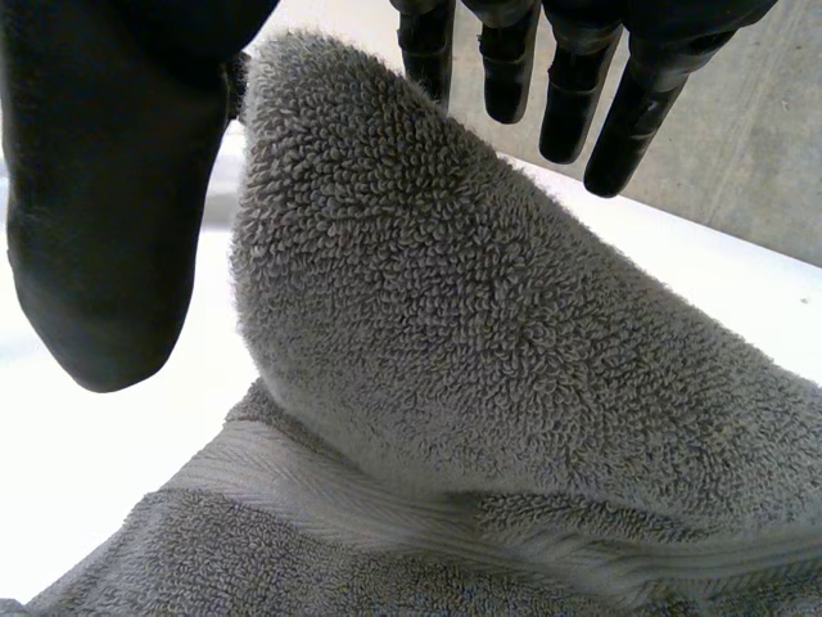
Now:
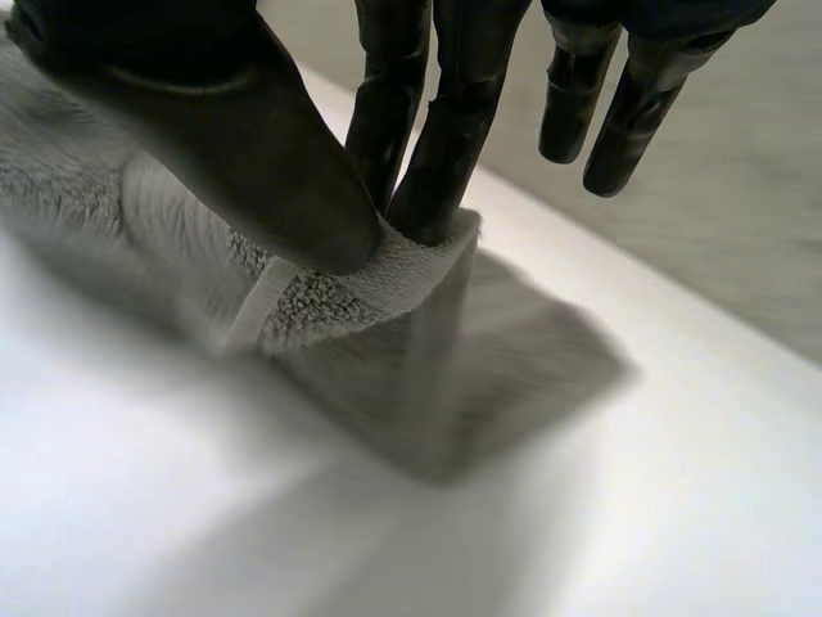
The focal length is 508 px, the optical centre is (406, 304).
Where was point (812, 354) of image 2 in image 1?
out of view
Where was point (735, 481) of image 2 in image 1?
out of view
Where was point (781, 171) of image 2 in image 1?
out of view
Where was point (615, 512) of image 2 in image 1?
out of view
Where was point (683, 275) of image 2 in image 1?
out of view
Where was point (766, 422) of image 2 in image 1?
out of view
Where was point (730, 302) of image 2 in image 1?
out of view
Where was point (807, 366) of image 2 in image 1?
out of view
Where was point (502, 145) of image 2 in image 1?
[746, 201]
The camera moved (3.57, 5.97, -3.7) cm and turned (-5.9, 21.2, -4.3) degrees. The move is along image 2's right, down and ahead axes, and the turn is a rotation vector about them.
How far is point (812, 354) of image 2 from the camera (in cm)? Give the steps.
Same point in image 1: out of view, so can't triangulate
Depth ≈ 55.5 cm
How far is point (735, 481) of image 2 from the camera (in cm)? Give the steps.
Same point in image 1: out of view, so can't triangulate
Depth ≈ 34.0 cm
